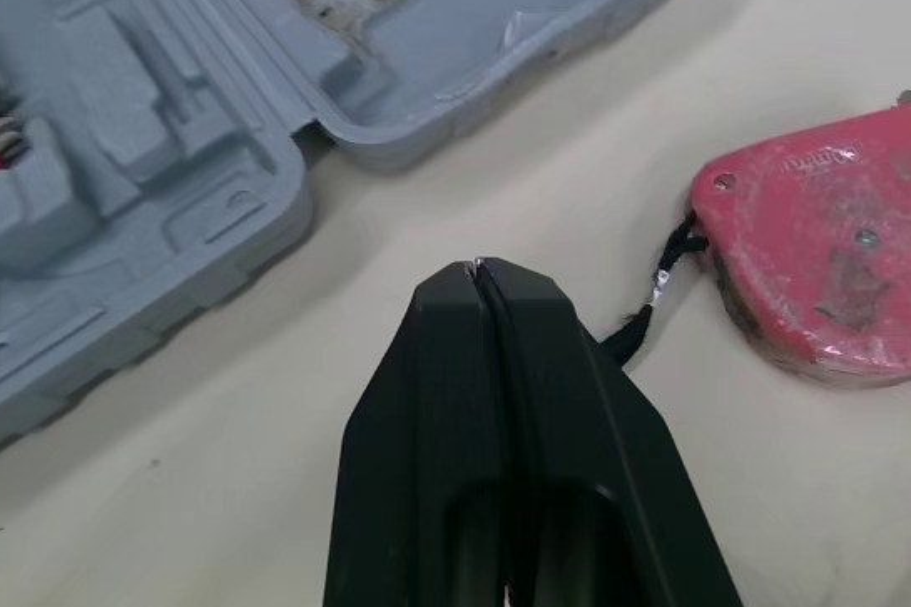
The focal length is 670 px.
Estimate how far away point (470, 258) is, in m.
0.161
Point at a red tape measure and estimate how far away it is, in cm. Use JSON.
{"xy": [836, 251], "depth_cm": 13.7}
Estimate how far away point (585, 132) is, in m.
0.174
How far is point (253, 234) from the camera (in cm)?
14.9
